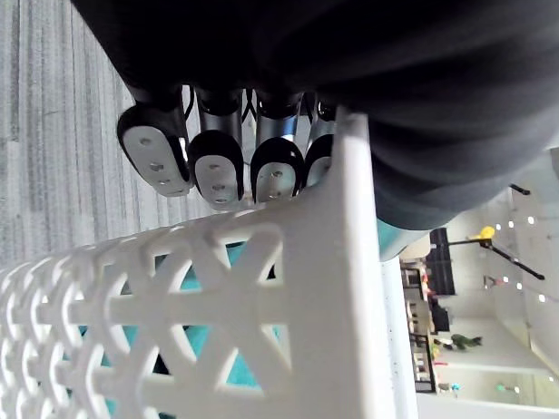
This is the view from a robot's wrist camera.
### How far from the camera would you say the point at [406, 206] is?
0.099m

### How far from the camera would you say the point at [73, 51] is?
0.651m

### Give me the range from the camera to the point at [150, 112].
0.091m

